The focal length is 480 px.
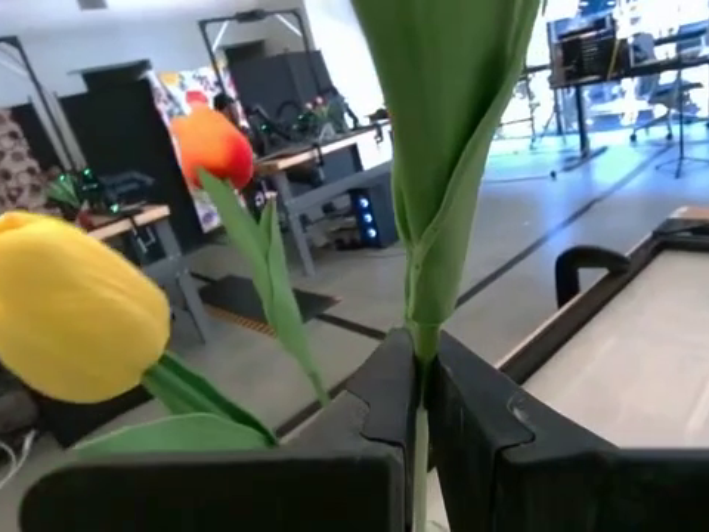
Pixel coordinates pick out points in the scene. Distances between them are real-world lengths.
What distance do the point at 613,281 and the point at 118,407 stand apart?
2629mm

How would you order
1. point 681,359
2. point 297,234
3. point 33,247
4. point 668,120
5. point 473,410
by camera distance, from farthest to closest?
point 668,120
point 297,234
point 681,359
point 33,247
point 473,410

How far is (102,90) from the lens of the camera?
396.1 centimetres

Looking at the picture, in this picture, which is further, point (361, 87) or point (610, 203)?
point (361, 87)

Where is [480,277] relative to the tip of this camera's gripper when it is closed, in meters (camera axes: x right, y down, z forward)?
(0.728, 0.045, 2.668)

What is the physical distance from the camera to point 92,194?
2.83m

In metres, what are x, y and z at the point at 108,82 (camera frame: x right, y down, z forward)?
(-2.149, -1.611, 4.268)

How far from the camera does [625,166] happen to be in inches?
153.28

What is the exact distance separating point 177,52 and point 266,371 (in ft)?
11.10

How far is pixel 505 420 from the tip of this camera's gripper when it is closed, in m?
0.04

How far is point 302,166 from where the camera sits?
351.0 cm

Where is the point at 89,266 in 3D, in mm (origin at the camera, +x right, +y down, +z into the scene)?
(-56, 0, 103)

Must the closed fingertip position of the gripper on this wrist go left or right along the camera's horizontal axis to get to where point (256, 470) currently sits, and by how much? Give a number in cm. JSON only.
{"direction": "left", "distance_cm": 2.2}

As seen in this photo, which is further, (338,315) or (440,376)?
(338,315)

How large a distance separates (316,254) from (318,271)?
38.0 centimetres

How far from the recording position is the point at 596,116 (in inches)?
175.29

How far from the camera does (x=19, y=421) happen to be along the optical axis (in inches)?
102.18

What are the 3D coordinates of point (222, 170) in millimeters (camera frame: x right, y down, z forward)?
(-64, -46, 236)

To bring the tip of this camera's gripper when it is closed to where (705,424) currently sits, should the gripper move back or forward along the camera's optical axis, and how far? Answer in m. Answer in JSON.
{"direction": "forward", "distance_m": 0.261}

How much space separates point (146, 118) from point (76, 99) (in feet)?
1.72

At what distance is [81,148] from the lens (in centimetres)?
394.3

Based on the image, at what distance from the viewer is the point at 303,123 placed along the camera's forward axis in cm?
368.3

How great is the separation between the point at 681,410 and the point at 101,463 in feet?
1.56

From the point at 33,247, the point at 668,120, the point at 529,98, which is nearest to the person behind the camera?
the point at 33,247

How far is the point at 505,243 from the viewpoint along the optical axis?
3151 mm

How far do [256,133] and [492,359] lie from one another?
260.3cm

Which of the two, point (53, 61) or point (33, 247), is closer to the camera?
point (33, 247)
